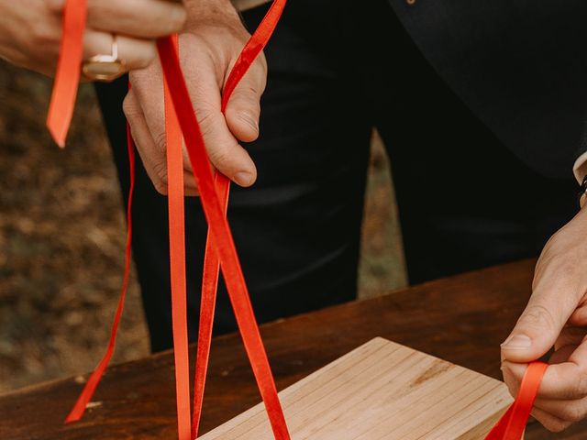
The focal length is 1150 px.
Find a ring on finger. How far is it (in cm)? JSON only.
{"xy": [105, 65], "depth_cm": 61.5}
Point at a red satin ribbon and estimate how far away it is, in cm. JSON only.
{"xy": [120, 306], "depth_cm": 88.6}
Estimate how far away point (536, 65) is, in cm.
99.4
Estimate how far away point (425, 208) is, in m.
1.162
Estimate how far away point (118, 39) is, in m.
0.615
